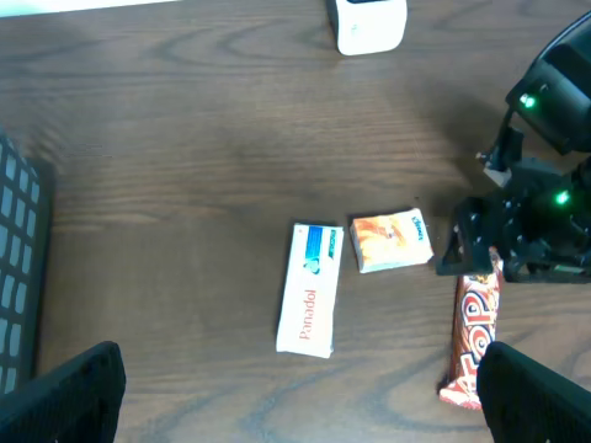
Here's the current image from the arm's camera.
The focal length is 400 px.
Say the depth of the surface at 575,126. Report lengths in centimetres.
25.2
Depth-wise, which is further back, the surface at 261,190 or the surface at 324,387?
surface at 261,190
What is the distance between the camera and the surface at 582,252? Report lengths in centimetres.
30.3
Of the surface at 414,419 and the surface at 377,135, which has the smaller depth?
surface at 414,419
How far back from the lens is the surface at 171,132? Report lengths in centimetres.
48.5
